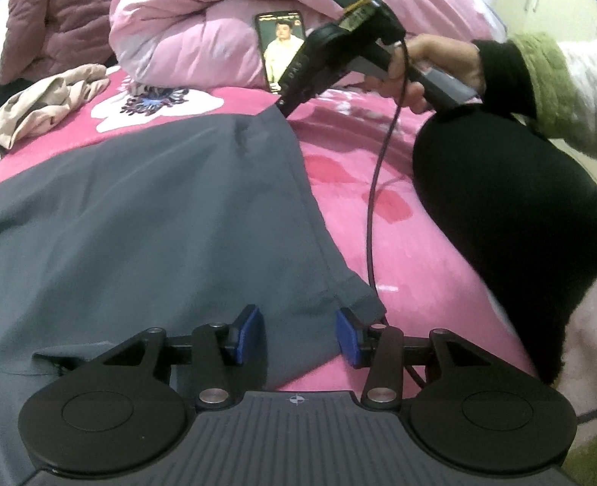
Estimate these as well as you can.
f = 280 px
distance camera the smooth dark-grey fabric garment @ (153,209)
approx. 7.4 in
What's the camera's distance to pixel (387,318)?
approx. 6.7 in
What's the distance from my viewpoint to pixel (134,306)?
approx. 5.4 in
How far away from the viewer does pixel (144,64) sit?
approx. 12.7 in
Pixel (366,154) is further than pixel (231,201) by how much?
approx. 4.0 in
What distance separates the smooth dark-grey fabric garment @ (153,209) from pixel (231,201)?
approx. 2.4 in
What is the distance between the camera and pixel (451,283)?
approx. 7.6 in
